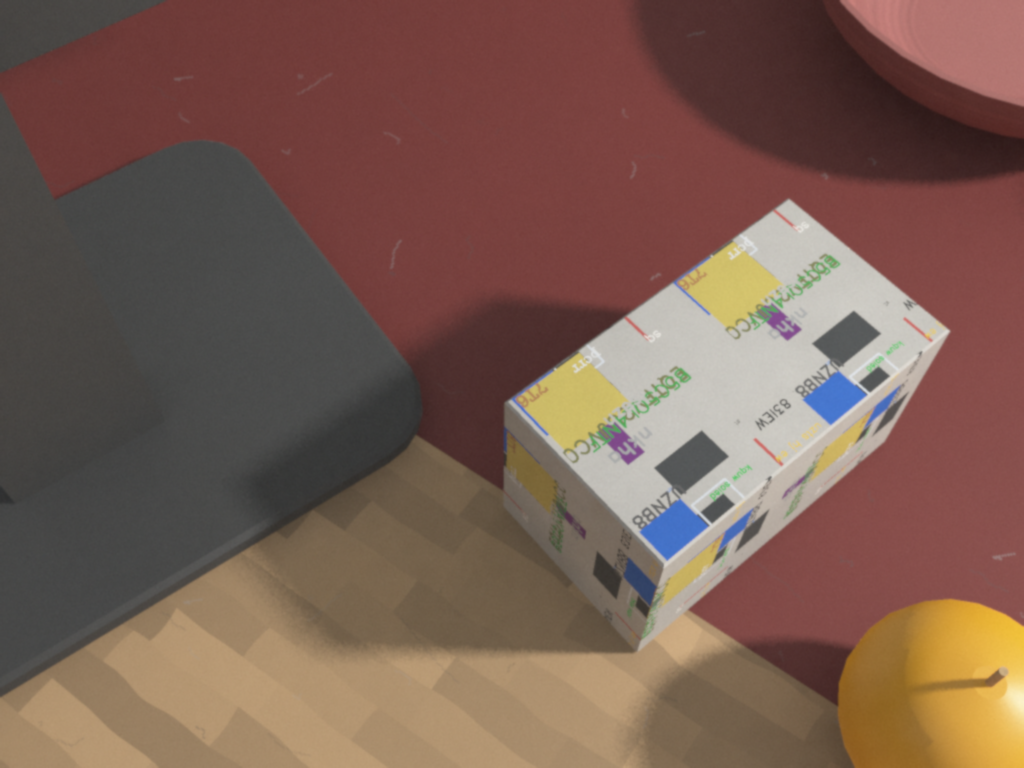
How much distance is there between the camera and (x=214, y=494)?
397 millimetres

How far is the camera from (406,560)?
396 mm

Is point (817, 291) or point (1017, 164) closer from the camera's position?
point (817, 291)

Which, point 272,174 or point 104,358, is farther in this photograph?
point 272,174

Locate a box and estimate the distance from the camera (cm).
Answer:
[711, 417], 34.2 cm

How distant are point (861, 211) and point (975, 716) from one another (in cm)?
22.7

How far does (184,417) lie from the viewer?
0.412m

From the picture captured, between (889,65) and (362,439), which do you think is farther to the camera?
(889,65)

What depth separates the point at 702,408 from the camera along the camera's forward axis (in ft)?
1.127

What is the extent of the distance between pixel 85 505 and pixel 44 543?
0.057 feet

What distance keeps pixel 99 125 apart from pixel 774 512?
12.61 inches

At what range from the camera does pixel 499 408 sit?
427 millimetres

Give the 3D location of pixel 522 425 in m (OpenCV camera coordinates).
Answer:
(0.003, 0.012, 0.343)

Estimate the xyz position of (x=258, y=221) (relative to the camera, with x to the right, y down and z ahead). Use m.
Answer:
(-0.098, -0.063, 0.457)

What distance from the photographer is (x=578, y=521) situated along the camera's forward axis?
13.88 inches

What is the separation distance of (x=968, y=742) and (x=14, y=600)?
0.288 metres

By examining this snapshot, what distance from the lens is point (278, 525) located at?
15.63 inches

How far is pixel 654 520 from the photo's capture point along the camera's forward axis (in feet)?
1.067
